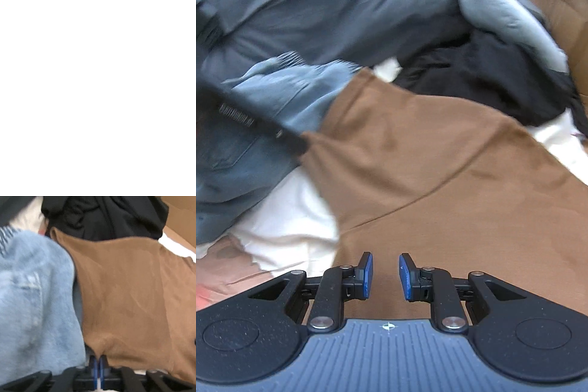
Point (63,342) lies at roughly 12 cm from the camera.
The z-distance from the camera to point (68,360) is 11 cm.
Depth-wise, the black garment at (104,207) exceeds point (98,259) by 4 cm.
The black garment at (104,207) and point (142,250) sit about 10 cm from each other.
